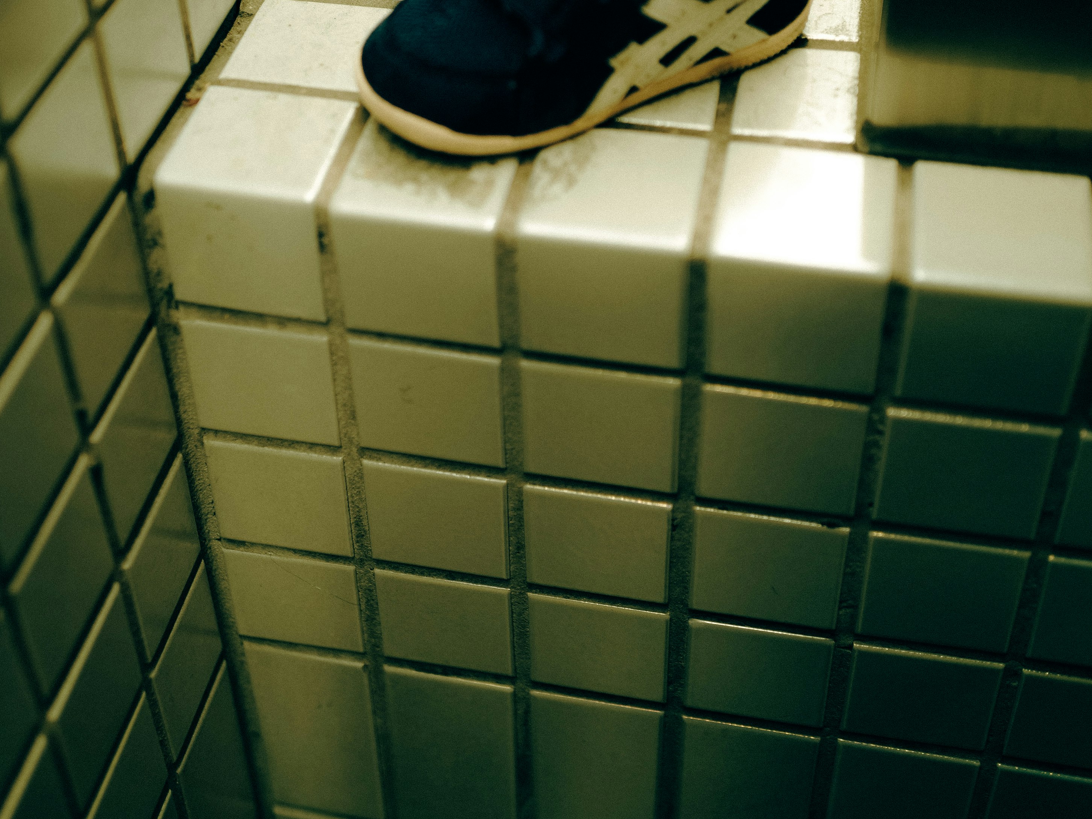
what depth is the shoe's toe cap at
Around 46 cm
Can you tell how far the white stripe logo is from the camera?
Around 47 cm
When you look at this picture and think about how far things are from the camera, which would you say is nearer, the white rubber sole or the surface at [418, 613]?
The white rubber sole
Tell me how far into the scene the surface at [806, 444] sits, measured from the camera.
Around 48 cm
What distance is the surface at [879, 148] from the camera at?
Around 46 cm
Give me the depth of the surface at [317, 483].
Around 52 cm
